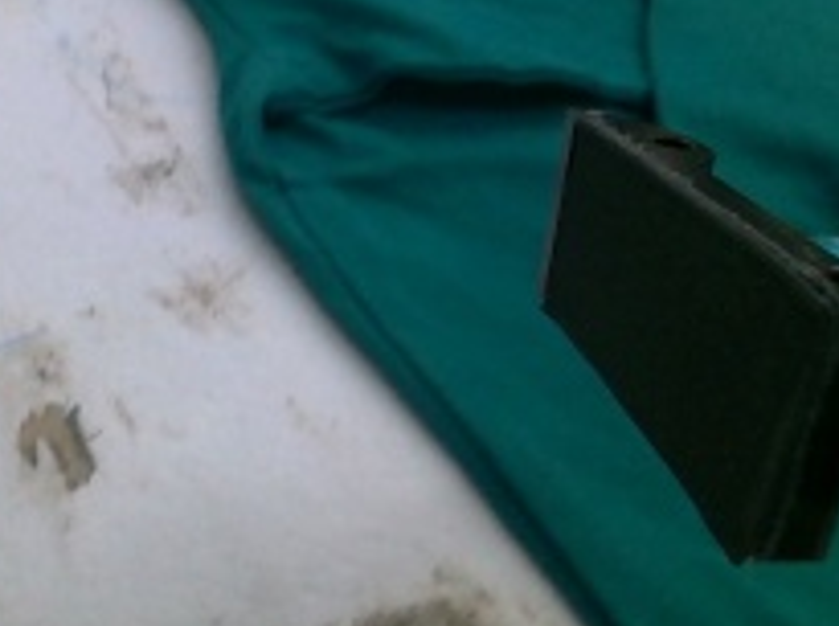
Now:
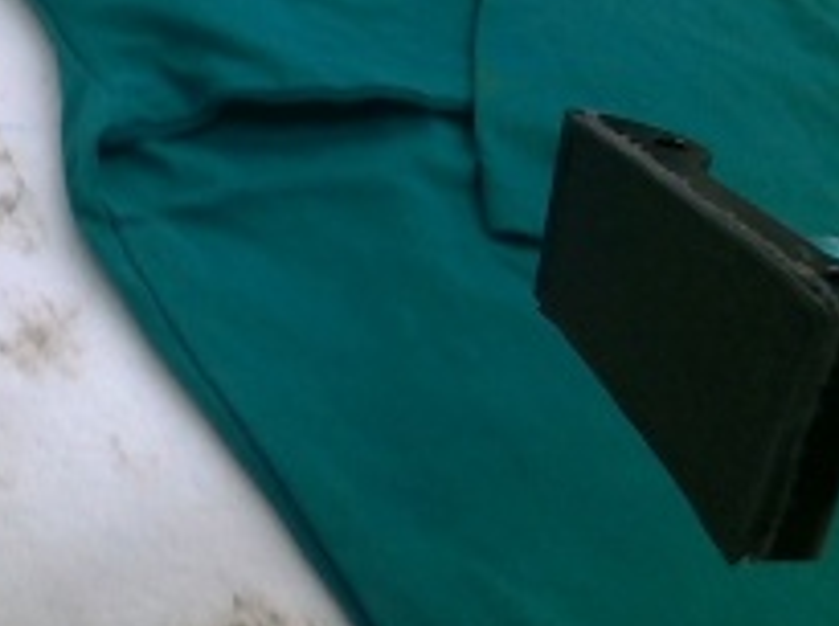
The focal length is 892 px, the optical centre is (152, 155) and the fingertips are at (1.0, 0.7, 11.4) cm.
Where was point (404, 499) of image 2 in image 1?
[620, 480]
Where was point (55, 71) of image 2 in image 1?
[208, 49]
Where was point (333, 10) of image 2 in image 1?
[493, 3]
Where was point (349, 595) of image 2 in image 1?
[571, 576]
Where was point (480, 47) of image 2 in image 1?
[655, 42]
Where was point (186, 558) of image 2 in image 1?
[377, 524]
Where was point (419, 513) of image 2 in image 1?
[640, 495]
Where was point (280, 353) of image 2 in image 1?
[466, 323]
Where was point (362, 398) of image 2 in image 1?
[561, 374]
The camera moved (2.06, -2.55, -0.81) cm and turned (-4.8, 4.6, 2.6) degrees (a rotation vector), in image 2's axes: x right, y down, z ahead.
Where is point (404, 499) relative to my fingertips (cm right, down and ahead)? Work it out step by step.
In image 1: (620, 480)
Lens distortion: small
With the camera's turn undone = (620, 480) rotated by (4.8, -4.6, -2.6) degrees = (534, 369)
Parallax in x = 534 − 404 = 130 px
Pixels from centre = 534 − 152 = 382 px
Depth = (focal length × move right − pixels from centre × move ahead) ÷ parallax = (892 × 2.06 − 382 × (-0.81)) ÷ 130 = (1837.52 − (-309.42)) ÷ 130 = 2146.94 ÷ 130 = 16.5 cm
Right of the camera = (x − centre x) × depth ÷ focal length = (404 − 152) × 16.5 ÷ 892 = 4.7 cm
Down from the camera = (y − centre y) × depth ÷ focal length = (499 − 155) × 16.5 ÷ 892 = 6.4 cm
Offset = (right, down, depth) − fingertips = (4.7, 6.4, 16.5) − (1.0, 0.7, 11.4) = (3.7, 5.7, 5.1) cm
Between the fingers? no
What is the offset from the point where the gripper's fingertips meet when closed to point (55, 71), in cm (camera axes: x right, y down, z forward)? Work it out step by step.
In image 1: (208, 49)
Lens distortion: small
With the camera's turn undone = (208, 49) rotated by (4.8, -4.6, -2.6) degrees = (130, -28)
Parallax in y = -28 − 71 = -99 px
Pixels from centre = -28 − 155 = -183 px
Depth = (focal length × move down − pixels from centre × move ahead) ÷ parallax = (892 × (-2.55) − (-183) × (-0.81)) ÷ (-99) = (-2274.6 − 148.23) ÷ (-99) = -2422.83 ÷ (-99) = 24.5 cm
Right of the camera = (x − centre x) × depth ÷ focal length = (55 − 152) × 24.5 ÷ 892 = -2.7 cm
Down from the camera = (y − centre y) × depth ÷ focal length = (71 − 155) × 24.5 ÷ 892 = -2.3 cm
Offset = (right, down, depth) − fingertips = (-2.7, -2.3, 24.5) − (1.0, 0.7, 11.4) = (-3.7, -3.0, 13.1) cm
Between the fingers? no
